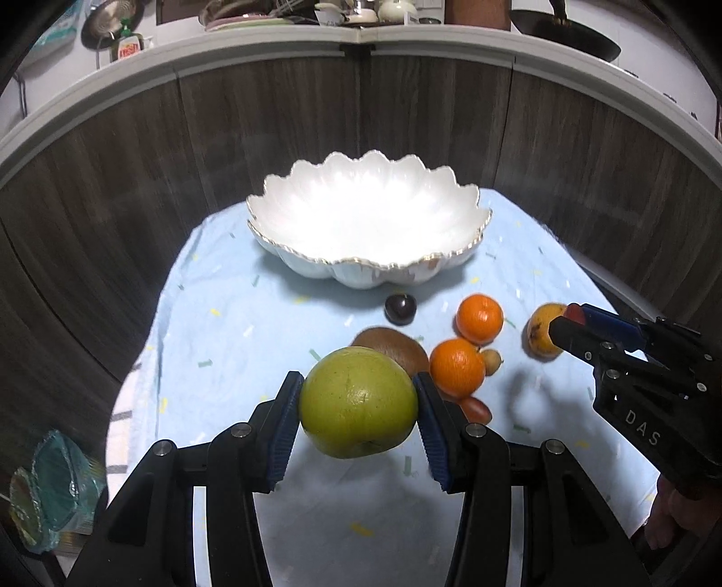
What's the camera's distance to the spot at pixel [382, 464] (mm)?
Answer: 169
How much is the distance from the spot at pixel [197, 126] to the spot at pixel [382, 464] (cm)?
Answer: 55.7
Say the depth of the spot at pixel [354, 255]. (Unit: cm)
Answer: 31.7
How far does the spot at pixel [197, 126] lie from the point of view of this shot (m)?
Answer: 0.354
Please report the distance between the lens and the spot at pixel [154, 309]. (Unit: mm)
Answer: 474
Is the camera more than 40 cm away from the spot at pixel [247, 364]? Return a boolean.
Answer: false
